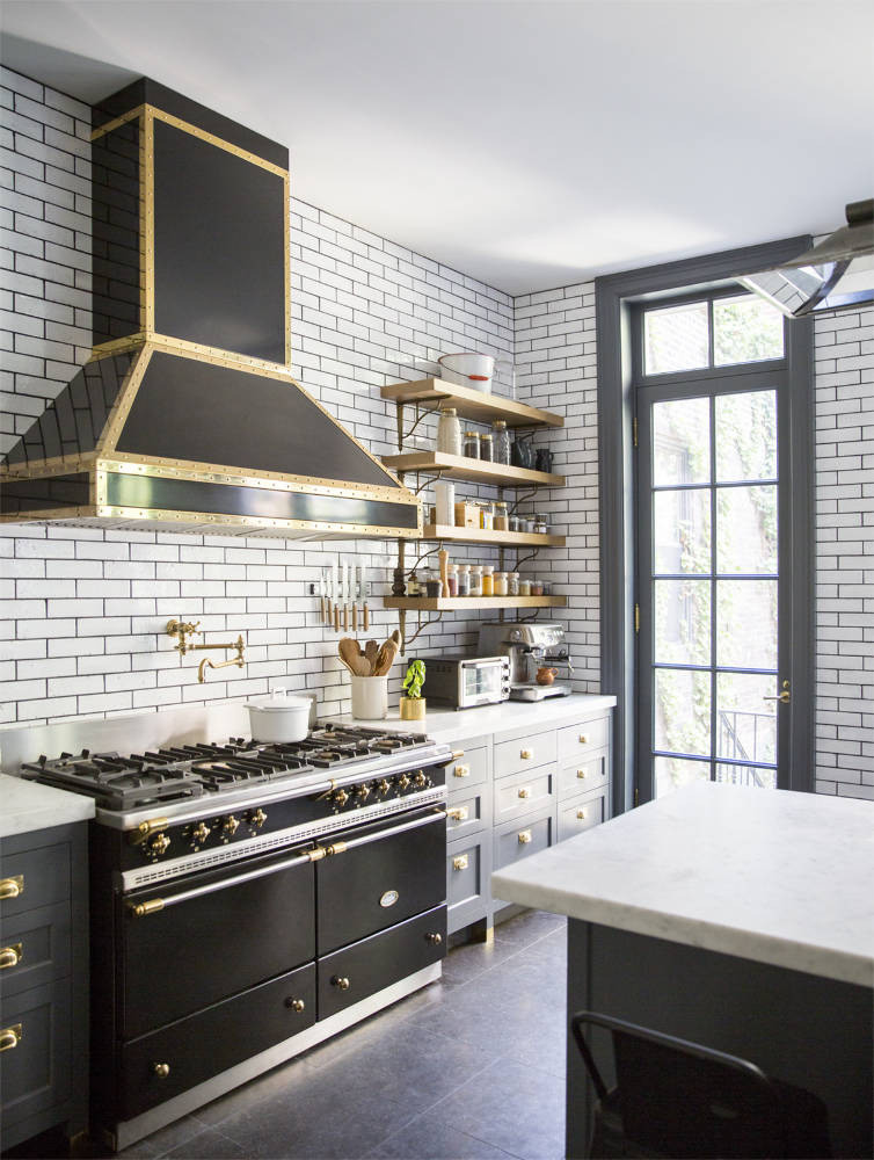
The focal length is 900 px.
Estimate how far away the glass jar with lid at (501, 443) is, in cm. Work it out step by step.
Opposite edges: (501, 420), (502, 464)
Physical size ≈ 24.2 cm
Size in pixels = sqrt((502 - 501)^2 + (464 - 420)^2) = 44 px
Distance = focal length * physical size / size in pixels = 900 * 24.2 / 44 = 495.0 cm
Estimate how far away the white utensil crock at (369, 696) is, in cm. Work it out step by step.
Opposite edges: (369, 676), (369, 721)
Physical size ≈ 19.6 cm
Size in pixels = 721 - 676 = 45 px
Distance = focal length * physical size / size in pixels = 900 * 19.6 / 45 = 392.0 cm
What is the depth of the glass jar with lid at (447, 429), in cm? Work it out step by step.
Opposite edges: (449, 407), (449, 454)
Physical size ≈ 23.2 cm
Size in pixels = 454 - 407 = 47 px
Distance = focal length * physical size / size in pixels = 900 * 23.2 / 47 = 444.3 cm
